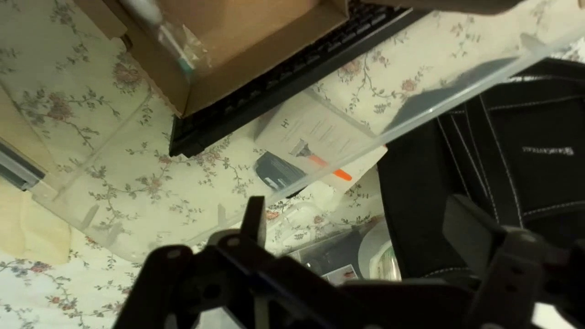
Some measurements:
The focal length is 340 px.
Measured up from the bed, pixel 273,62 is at 88mm.
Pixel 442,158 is 114mm above the bed.
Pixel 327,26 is 84mm above the bed.
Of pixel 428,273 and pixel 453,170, pixel 428,273 is higher.
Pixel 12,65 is 0mm above the bed.
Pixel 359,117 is 0mm above the bed.
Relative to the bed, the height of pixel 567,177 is 191mm.
